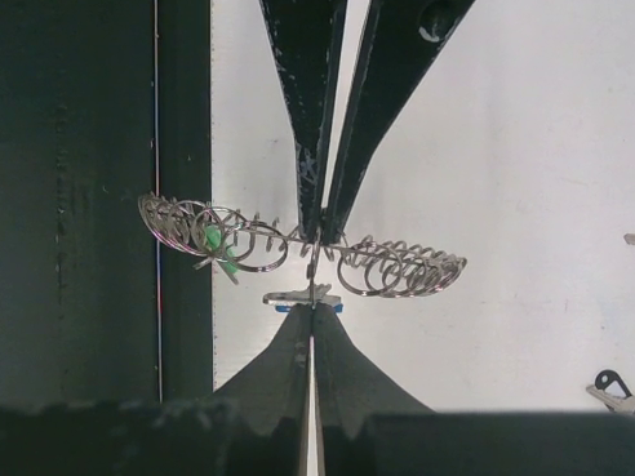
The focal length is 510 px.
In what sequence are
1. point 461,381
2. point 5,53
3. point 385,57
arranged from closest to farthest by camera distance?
point 385,57
point 5,53
point 461,381

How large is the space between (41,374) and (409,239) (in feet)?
0.872

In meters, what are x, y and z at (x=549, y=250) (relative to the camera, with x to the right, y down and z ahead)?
(0.177, 0.010, 0.383)

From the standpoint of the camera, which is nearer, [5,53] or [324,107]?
[324,107]

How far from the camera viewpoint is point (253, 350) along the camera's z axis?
1.147 ft

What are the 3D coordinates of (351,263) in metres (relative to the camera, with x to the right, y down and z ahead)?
(0.012, 0.009, 0.183)

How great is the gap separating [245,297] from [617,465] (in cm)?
32.7

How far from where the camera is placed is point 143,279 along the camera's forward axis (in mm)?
337

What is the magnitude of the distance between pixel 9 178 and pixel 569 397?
431 millimetres

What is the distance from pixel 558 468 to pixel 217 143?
13.26 inches

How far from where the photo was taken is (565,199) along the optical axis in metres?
0.386

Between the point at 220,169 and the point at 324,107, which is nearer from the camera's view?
the point at 324,107

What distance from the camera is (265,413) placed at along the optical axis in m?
0.074

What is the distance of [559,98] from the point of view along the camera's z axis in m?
0.386

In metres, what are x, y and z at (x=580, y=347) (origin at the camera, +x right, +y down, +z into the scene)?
(0.204, 0.085, 0.386)

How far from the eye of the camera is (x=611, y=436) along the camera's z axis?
0.032m

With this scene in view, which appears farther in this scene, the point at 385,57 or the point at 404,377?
the point at 404,377

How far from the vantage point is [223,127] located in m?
0.348

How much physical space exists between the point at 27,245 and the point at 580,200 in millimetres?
397

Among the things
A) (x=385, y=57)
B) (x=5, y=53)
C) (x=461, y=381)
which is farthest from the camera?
(x=461, y=381)

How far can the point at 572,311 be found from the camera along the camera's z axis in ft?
1.266

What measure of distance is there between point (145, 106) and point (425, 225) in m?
0.211

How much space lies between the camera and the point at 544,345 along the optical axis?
0.382 meters
